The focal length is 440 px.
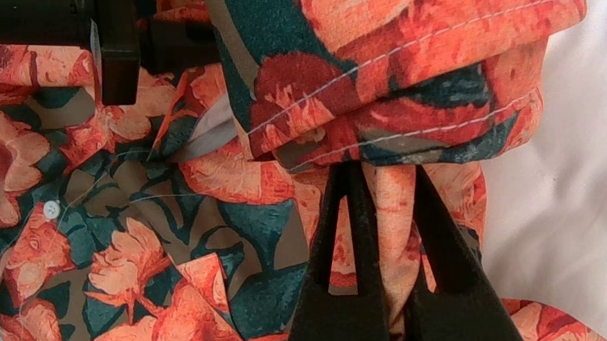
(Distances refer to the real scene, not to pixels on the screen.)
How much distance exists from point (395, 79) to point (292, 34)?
25 millimetres

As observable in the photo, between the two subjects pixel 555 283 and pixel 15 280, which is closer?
pixel 555 283

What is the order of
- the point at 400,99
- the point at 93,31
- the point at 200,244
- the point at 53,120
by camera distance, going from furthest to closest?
the point at 53,120
the point at 200,244
the point at 93,31
the point at 400,99

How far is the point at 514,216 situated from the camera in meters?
0.225

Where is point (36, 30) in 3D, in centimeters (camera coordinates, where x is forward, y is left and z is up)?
(17.6, 10.2, 5.4)

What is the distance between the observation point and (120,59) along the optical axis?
17.5 centimetres

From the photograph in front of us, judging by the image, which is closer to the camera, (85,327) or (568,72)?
(568,72)

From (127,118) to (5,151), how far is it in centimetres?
10.4

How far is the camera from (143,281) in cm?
29.5

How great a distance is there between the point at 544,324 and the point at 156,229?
0.231 m

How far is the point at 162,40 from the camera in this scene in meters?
0.210

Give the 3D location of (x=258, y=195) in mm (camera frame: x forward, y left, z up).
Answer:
(271, 27, -16)

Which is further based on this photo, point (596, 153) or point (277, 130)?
point (596, 153)

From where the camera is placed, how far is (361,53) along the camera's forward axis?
0.076 metres

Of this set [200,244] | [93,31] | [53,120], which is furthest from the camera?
[53,120]

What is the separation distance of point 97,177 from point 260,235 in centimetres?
13.6

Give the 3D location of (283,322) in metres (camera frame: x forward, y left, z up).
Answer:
(0.245, 0.011, -0.085)

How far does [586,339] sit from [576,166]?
0.086m

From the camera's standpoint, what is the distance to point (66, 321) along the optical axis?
30.8 cm

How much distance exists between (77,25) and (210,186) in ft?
0.418

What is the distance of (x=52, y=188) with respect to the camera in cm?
32.0

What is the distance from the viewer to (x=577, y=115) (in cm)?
22.0

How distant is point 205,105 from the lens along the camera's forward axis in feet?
0.981
